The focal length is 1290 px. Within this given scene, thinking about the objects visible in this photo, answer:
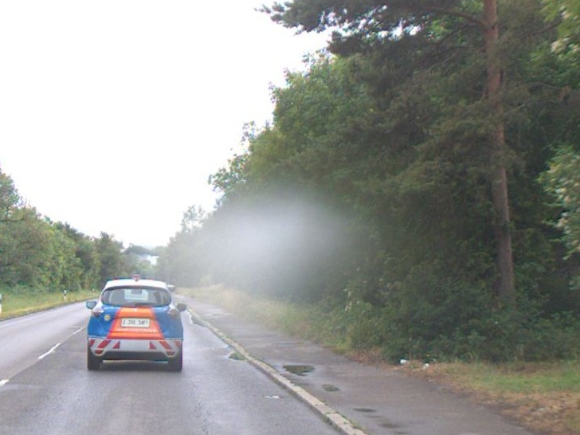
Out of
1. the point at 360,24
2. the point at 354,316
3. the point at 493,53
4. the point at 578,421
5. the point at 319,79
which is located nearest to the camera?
the point at 578,421

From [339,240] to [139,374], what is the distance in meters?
11.6

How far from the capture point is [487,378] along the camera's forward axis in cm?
1776

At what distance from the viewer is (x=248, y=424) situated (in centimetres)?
1387

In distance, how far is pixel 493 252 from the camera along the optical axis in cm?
2227

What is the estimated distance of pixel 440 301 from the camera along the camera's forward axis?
872 inches

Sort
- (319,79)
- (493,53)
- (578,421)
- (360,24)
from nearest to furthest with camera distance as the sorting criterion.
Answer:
1. (578,421)
2. (493,53)
3. (360,24)
4. (319,79)

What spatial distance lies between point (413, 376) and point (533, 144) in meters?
6.60

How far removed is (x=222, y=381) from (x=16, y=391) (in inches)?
144

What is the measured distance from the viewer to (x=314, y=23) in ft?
69.0

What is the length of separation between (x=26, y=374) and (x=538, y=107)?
10195 mm

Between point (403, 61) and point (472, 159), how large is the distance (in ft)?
12.2

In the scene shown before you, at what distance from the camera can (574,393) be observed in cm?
1516

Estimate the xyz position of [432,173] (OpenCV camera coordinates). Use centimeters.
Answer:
(220, -65, 2030)

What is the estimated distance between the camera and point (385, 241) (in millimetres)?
27036

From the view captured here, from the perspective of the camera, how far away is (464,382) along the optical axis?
18007mm

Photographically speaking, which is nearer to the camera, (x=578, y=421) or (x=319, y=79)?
(x=578, y=421)

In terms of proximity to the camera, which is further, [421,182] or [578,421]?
[421,182]

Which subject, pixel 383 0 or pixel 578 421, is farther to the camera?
pixel 383 0

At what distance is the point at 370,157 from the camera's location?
72.9ft

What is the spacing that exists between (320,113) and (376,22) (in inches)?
393

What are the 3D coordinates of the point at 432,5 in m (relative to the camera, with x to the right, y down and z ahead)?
(2.43, -3.48, 22.72)

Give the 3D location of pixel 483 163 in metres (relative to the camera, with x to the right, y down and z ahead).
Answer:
(2.99, -0.78, 20.25)
